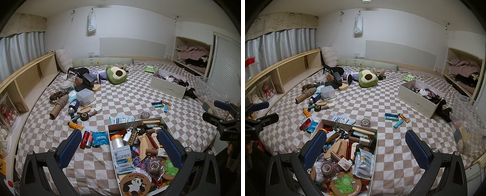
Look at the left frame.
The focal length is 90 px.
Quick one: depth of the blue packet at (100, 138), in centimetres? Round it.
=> approximately 36 centimetres
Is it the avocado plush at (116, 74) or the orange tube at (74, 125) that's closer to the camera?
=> the orange tube
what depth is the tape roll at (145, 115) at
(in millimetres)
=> approximately 469 millimetres
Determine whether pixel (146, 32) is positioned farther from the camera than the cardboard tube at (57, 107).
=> yep
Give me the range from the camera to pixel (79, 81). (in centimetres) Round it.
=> approximately 71 centimetres
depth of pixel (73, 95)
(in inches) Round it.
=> approximately 24 inches
